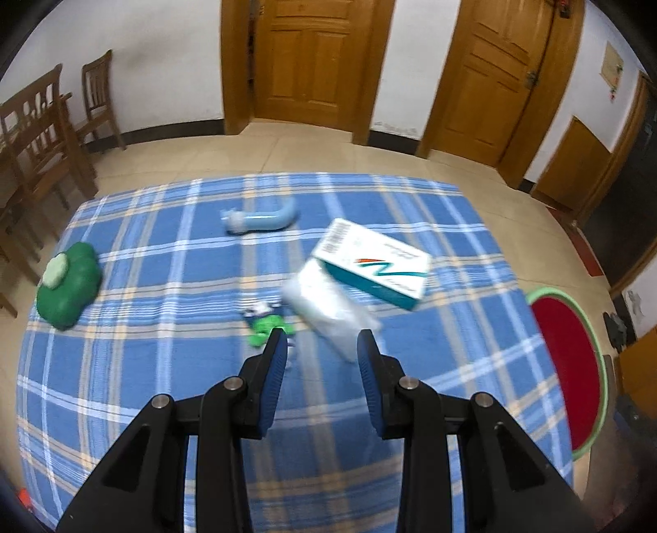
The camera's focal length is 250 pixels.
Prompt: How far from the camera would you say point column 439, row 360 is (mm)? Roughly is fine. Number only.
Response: 166

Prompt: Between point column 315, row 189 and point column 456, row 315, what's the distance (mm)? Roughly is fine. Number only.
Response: 192

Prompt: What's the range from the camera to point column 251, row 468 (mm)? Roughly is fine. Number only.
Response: 112

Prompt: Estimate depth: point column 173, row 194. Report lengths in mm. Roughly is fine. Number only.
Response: 247

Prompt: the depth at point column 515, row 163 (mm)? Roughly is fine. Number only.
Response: 1477

